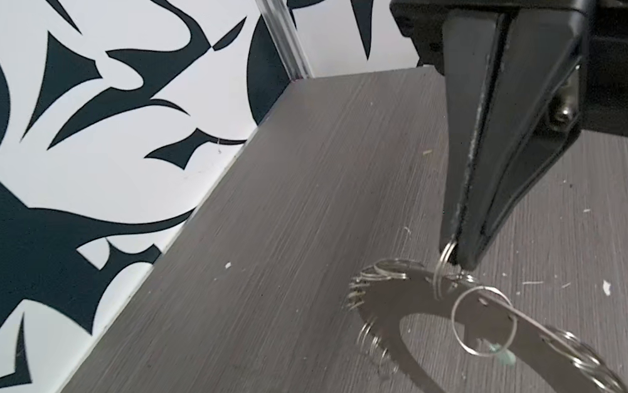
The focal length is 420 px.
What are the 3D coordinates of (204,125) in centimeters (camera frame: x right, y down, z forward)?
(-15.7, -10.1, 67.4)

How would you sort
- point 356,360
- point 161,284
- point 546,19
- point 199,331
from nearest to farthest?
point 546,19, point 356,360, point 199,331, point 161,284

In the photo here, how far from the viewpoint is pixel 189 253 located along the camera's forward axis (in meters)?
0.55

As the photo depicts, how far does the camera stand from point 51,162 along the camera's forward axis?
50.3cm

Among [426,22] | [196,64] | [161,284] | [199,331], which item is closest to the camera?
[426,22]

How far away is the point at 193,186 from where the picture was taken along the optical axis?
0.65 m

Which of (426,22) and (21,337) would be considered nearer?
(426,22)

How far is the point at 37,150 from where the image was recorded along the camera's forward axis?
19.44 inches

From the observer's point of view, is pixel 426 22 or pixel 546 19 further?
pixel 426 22

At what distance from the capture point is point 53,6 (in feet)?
1.66

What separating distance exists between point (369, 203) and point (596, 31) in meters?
0.36

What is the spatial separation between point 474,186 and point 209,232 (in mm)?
474

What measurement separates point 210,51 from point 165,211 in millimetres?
242

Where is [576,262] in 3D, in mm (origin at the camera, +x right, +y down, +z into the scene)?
(228, 54, 333)

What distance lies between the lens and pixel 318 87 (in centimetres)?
74.1

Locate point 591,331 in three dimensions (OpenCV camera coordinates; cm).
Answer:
(21.2, 9.7, 29.1)

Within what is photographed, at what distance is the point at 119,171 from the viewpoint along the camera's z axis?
56.5cm

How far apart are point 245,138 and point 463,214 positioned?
637 millimetres

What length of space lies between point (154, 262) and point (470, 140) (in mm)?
542

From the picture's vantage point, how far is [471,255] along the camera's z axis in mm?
134

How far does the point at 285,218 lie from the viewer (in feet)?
1.73

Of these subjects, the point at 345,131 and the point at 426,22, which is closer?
the point at 426,22

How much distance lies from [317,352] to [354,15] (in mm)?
556
